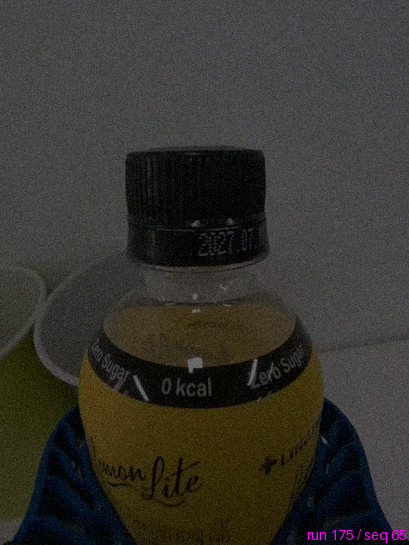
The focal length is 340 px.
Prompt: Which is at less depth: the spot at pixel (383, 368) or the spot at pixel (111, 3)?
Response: spot at pixel (111, 3)

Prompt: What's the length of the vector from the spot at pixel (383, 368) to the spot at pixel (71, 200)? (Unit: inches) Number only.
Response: 18

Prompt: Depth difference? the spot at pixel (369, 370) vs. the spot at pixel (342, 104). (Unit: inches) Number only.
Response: 6

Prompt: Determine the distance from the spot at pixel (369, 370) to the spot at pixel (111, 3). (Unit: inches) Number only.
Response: 20

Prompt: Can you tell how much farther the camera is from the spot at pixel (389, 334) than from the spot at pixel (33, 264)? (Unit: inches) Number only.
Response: 4

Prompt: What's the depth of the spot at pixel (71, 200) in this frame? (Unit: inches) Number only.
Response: 14

